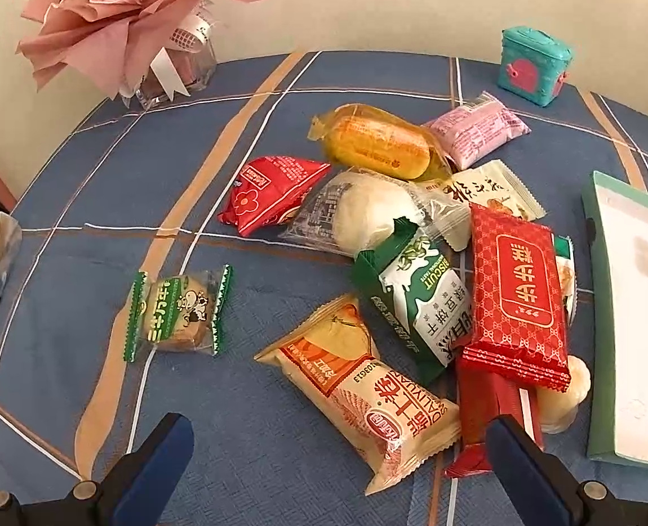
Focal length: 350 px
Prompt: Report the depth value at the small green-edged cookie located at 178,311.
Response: It's 18.4 centimetres away.

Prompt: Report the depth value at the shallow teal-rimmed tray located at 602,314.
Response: It's 14.7 centimetres away.

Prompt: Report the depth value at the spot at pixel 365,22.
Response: It's 43.5 centimetres away.

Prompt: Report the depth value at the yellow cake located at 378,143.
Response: It's 21.1 centimetres away.

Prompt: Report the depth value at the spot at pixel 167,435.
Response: It's 7.7 centimetres away.

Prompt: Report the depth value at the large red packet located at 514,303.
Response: It's 13.0 centimetres away.

